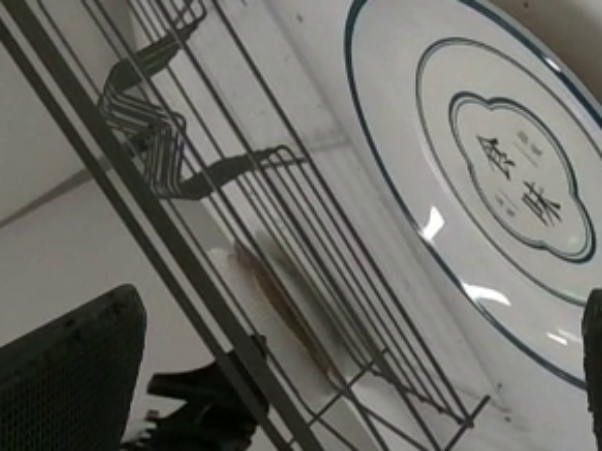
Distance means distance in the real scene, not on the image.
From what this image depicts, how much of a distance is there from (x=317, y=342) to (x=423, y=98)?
531 millimetres

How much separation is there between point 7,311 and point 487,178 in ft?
3.066

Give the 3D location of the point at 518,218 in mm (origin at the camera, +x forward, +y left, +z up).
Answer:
(314, -86, 3)

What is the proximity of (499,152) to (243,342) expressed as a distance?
7.48 inches

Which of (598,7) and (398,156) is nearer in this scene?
(598,7)

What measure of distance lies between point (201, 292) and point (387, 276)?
15.6 centimetres

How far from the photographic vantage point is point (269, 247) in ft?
2.728

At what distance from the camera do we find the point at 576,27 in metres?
0.226

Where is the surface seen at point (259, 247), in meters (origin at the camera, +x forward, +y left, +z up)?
(0.853, 0.041, -0.022)

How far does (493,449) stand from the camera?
0.575 m

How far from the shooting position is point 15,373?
10.6 centimetres

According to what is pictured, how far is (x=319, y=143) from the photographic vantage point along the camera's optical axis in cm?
50.3

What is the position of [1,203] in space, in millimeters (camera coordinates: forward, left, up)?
(1079, 377, 28)

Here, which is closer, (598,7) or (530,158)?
(598,7)

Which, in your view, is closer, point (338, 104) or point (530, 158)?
point (530, 158)

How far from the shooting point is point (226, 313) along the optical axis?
42.8cm

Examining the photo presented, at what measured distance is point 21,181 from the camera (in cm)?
105.2

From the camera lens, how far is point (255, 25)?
476 mm

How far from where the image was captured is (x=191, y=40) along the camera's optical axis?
626mm

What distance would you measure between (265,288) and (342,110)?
408 millimetres

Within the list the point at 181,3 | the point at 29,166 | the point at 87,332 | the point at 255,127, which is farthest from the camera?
the point at 29,166

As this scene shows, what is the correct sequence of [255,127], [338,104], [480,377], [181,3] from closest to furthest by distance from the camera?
[338,104], [480,377], [181,3], [255,127]

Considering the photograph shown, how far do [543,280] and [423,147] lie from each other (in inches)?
3.03
